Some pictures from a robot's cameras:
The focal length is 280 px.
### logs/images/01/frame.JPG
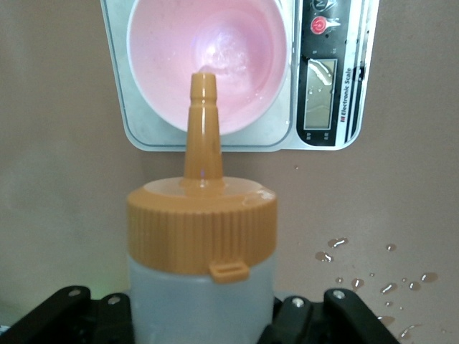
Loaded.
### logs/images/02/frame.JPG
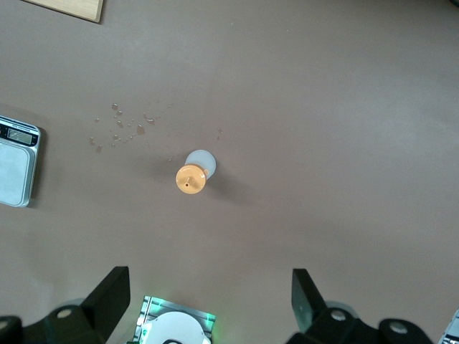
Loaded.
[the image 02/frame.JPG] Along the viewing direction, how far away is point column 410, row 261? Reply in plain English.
The camera is separated from point column 410, row 261 by 678 mm.
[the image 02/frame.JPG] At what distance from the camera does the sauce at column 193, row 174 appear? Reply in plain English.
The distance from the camera to the sauce at column 193, row 174 is 490 mm.
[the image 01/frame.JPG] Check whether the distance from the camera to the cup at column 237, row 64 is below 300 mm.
Yep
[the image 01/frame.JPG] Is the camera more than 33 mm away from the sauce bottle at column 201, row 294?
Yep
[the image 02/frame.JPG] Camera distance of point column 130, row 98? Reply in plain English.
Point column 130, row 98 lies at roughly 628 mm from the camera.
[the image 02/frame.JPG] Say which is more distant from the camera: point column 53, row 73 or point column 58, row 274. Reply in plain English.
Of point column 53, row 73 and point column 58, row 274, the more distant from the viewpoint is point column 58, row 274.
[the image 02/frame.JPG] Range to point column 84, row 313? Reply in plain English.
The range from the camera to point column 84, row 313 is 111 mm.
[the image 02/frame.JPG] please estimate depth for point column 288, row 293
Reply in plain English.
Judging by eye, point column 288, row 293 is 708 mm from the camera.
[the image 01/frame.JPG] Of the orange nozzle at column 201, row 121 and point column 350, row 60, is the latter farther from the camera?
Yep
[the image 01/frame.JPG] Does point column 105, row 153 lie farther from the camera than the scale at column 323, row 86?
Yep
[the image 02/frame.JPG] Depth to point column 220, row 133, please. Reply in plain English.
From where the picture was taken, point column 220, row 133 is about 635 mm away.
